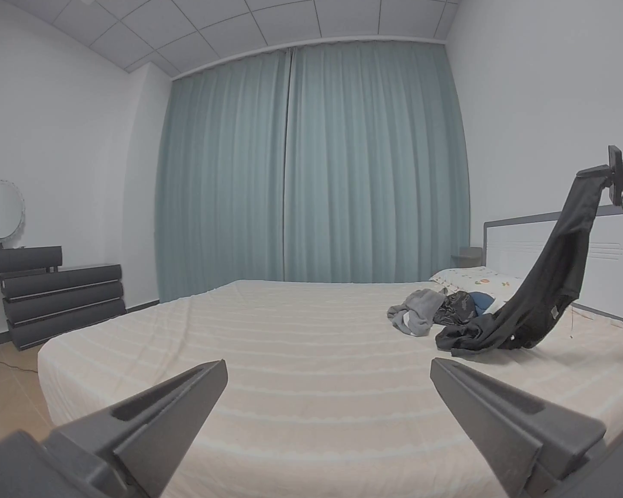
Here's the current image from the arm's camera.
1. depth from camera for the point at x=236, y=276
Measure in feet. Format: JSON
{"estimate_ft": 6.9}
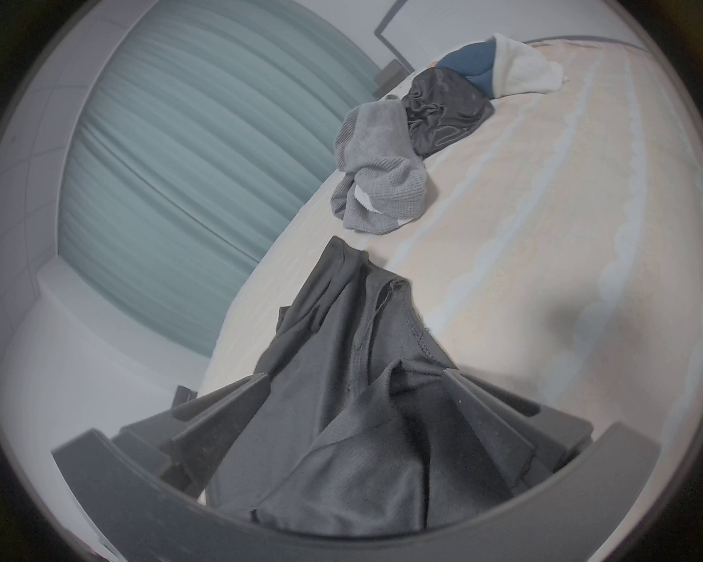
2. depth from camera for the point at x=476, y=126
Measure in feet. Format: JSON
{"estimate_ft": 0.6}
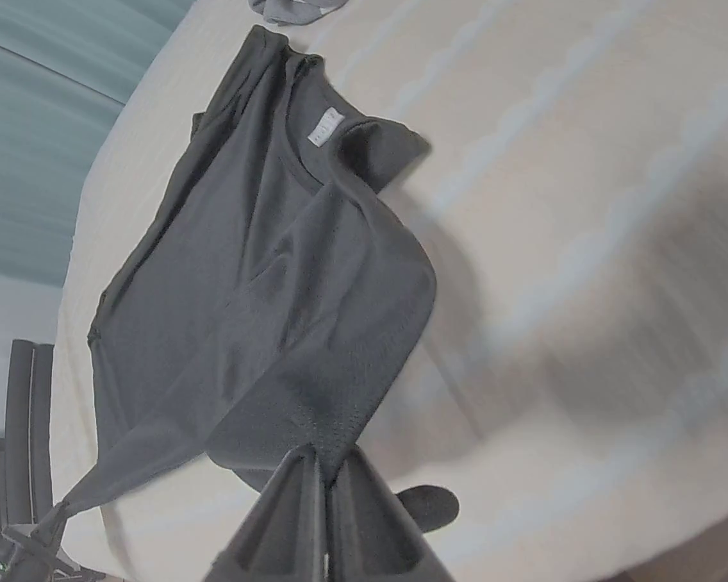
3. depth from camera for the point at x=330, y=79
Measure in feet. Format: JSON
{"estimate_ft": 0.8}
